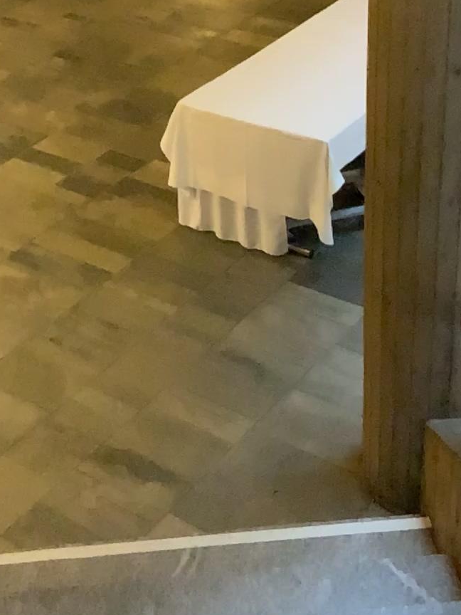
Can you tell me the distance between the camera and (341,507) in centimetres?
425

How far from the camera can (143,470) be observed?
14.8ft

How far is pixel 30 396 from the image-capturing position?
16.4 ft

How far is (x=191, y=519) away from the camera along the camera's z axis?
168 inches

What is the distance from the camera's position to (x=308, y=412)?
15.8 ft

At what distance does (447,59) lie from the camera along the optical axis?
127 inches

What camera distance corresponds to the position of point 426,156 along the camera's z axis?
134 inches

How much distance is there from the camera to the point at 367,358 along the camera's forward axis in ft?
13.3
